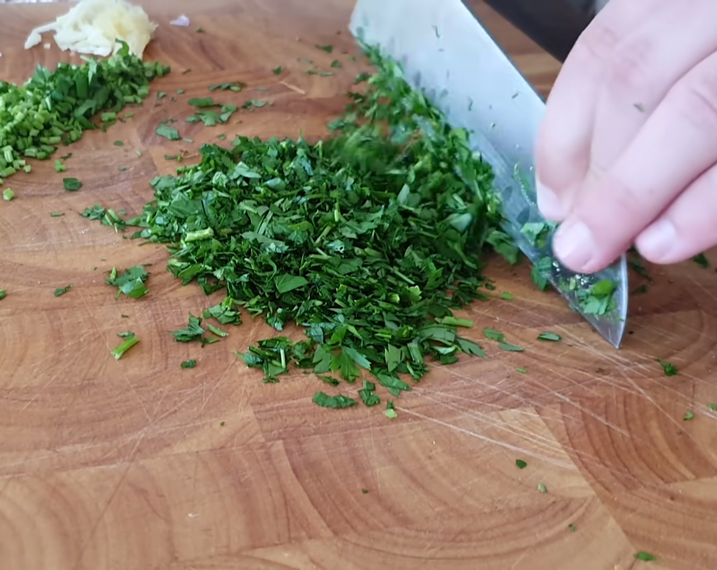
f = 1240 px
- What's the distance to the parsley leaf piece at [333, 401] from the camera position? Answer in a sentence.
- I'd say 14 inches.
